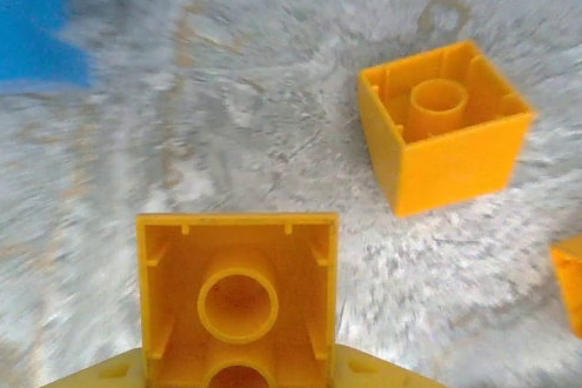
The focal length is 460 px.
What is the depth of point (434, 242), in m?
0.141
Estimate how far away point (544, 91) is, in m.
0.134
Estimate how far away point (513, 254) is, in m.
0.142
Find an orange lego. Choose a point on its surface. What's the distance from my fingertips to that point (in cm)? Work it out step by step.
Where the fingertips would meet: at (237, 373), depth ≈ 9.3 cm
Orange lego: at (446, 121), depth ≈ 11.5 cm
Forward = object depth - fingertip depth = 11.5 - 9.3 = 2.2 cm
Right of the fingertips ≈ 5.3 cm
Down from the fingertips ≈ -5.5 cm
Distance = √(forward² + right² + down²) = √(2.2² + 5.3² + (-5.5)²) = 7.9 cm
